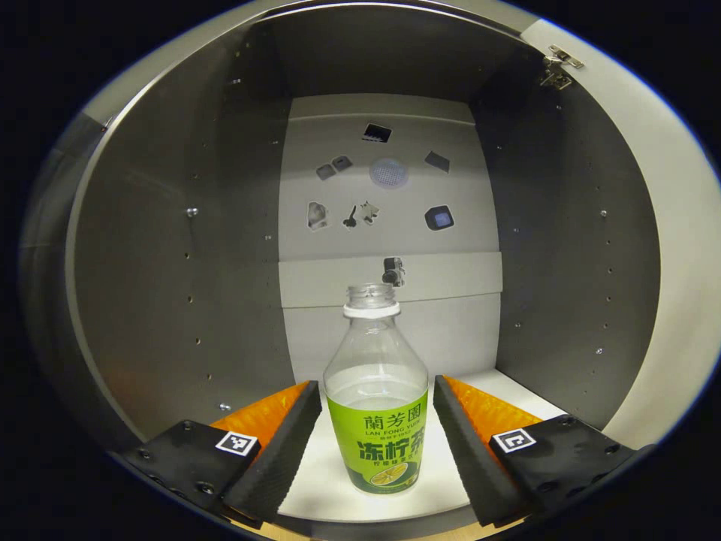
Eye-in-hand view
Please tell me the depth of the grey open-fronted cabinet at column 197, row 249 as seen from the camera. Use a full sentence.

The grey open-fronted cabinet at column 197, row 249 is at a depth of 14.6 cm.

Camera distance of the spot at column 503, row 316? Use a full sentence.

The camera is separated from the spot at column 503, row 316 by 32.6 cm.

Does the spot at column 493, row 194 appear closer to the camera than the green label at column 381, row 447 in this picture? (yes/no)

no

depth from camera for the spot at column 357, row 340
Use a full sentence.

Along the camera's viewing axis, the spot at column 357, row 340 is 11.8 cm out.

